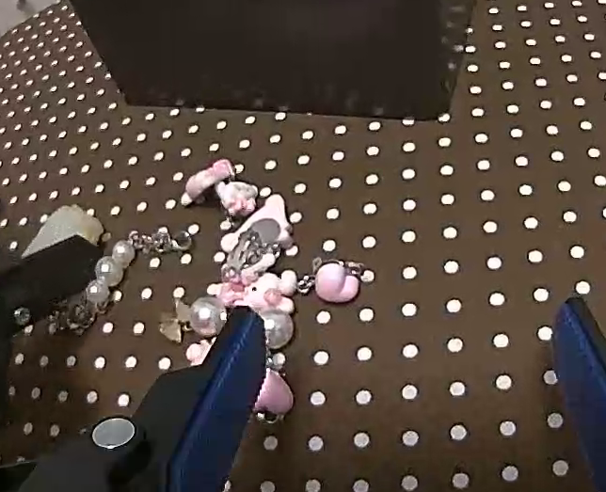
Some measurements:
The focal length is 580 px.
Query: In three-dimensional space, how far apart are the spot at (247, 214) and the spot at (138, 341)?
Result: 5.3 cm
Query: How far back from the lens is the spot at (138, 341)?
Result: 17.3 cm
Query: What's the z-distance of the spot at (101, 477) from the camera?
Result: 7.2 cm
